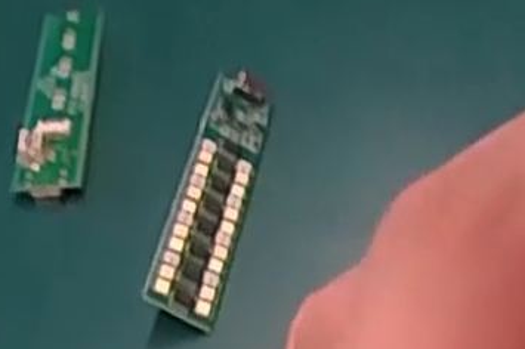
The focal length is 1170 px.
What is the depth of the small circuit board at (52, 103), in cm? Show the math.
Endpoints: (68, 10), (46, 199)
Actual span ~ 5.3 cm
Span in pixels = sqrt((68 - 46)**2 + (199 - 10)**2) = 190 px
Distance = focal length * actual span / span in pixels = 1170 * 5.3 / 190 = 32.6 cm
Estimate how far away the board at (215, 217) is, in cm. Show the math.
Endpoints: (246, 72), (174, 317)
Actual span ~ 6.5 cm
Span in pixels = sqrt((246 - 174)**2 + (317 - 72)**2) = 255 px
Distance = focal length * actual span / span in pixels = 1170 * 6.5 / 255 = 29.8 cm
